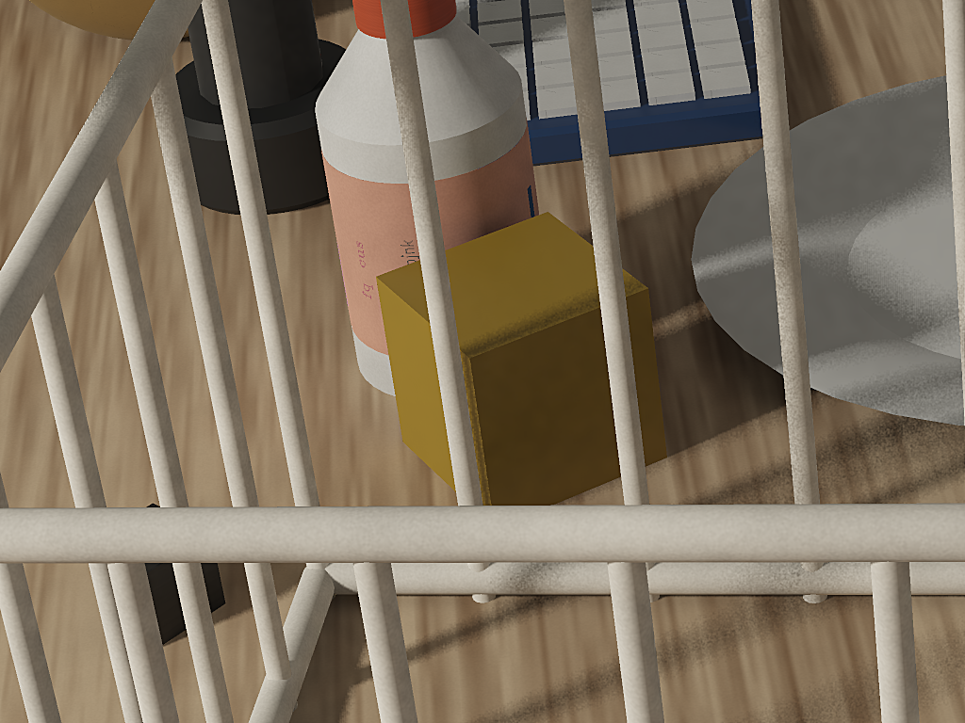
For this image, is the block at <522, 364> less than 1.6 m away from the camera? (yes/no)

Yes

Which object has the greater depth, the spot at pixel <182, 547> or the spot at pixel <303, 380>?

The spot at pixel <303, 380>

How far does the camera sit from the spot at pixel <480, 2>?

1.173 m

How far is the spot at pixel <255, 361> from where the picture was taken?

1.006 m

Say whether the spot at pixel <76, 522> sits closer to the lens than the spot at pixel <541, 166> does. (yes/no)

Yes

I'd like the distance from the camera to the spot at pixel <526, 89>.

1.108 m

